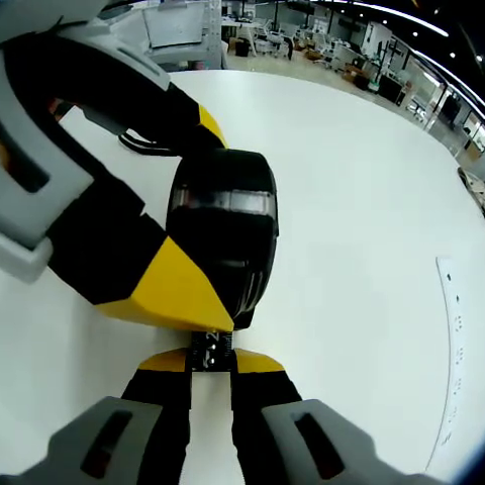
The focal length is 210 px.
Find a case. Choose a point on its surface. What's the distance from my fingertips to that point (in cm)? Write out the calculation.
Where the fingertips would meet: pixel (219, 346), depth ≈ 12.5 cm
Case: pixel (223, 227), depth ≈ 7.2 cm
Ahead = object depth − fingertip depth = 7.2 − 12.5 = -5.3 cm
Right of the fingertips ≈ 0.0 cm
Down from the fingertips ≈ -6.9 cm
Distance = √(ahead² + right² + down²) = √((-5.3)² + 0.0² + (-6.9)²) = 8.7 cm
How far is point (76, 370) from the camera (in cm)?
11.4
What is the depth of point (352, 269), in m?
0.148
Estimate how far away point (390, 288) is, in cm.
14.0
